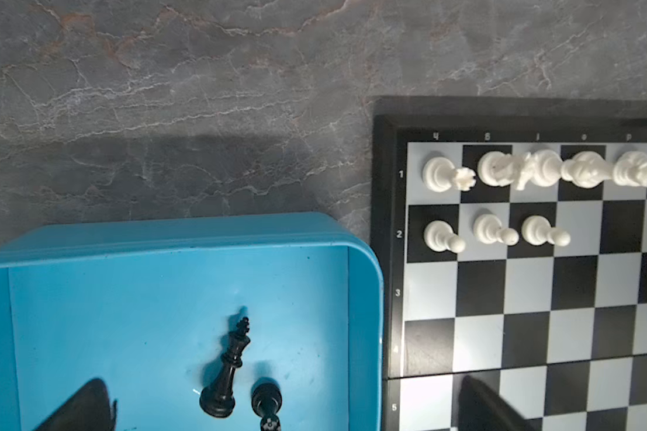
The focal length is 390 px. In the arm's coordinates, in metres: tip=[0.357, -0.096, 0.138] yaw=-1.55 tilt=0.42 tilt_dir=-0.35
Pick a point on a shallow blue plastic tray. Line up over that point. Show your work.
Shallow blue plastic tray: pixel (113, 302)
Going straight down, the gripper lands at: (245, 253)
Gap right in the image ≈ -0.071 m
Gap up in the image ≈ -0.022 m
Image right, in the arm's axes = (cos(yaw), sin(yaw)) = (cos(-1.55), sin(-1.55)) = (0.021, -1.000)
Image up, in the arm's axes = (-sin(yaw), cos(yaw)) = (1.000, 0.021)
Move = gap right · image right + gap up · image up = -0.071 · (0.021, -1.000) + (-0.022) · (1.000, 0.021) = (-0.023, 0.071) m
Goal = tip + move = (0.357, -0.096) + (-0.023, 0.071) = (0.334, -0.025) m
Length of the move = √((-0.023)² + 0.071²) = 0.075 m
Lined up before moving (within 0.02 m)? 0.075 ≥ 0.02, so no
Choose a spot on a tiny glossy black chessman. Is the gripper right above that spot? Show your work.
Tiny glossy black chessman: pixel (218, 404)
Going straight down, the gripper lands at: (245, 253)
Gap right in the image ≈ -0.016 m
Gap up in the image ≈ -0.071 m
Image right, in the arm's axes = (cos(yaw), sin(yaw)) = (cos(-1.55), sin(-1.55)) = (0.021, -1.000)
Image up, in the arm's axes = (-sin(yaw), cos(yaw)) = (1.000, 0.021)
Move = gap right · image right + gap up · image up = -0.016 · (0.021, -1.000) + (-0.071) · (1.000, 0.021) = (-0.071, 0.015) m
Goal = tip + move = (0.357, -0.096) + (-0.071, 0.015) = (0.286, -0.081) m
Length of the move = √((-0.071)² + 0.015²) = 0.073 m
Lined up (within 0.02 m)? 0.073 ≥ 0.02, so no
